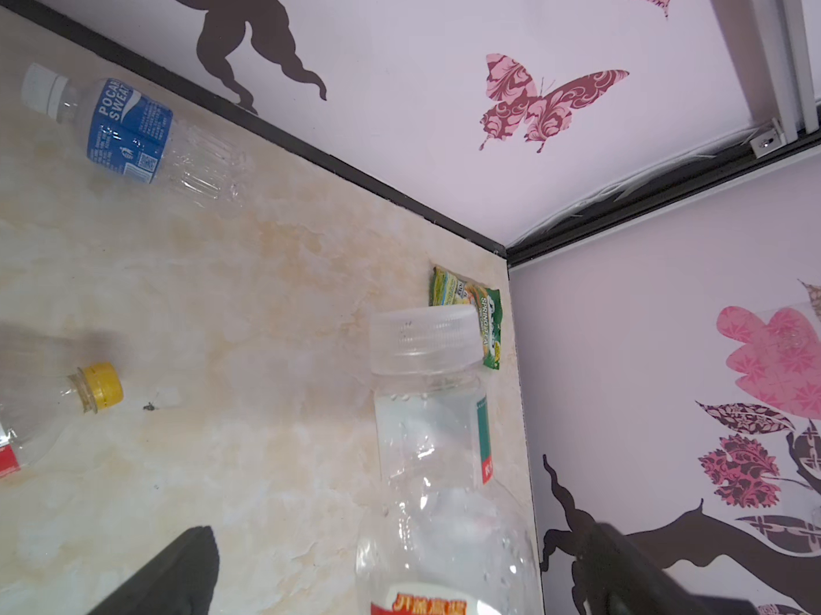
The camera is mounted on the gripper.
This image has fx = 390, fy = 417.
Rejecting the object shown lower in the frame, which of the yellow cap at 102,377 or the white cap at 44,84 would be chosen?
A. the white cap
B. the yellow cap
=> A.
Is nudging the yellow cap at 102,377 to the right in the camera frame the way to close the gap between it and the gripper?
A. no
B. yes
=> B.
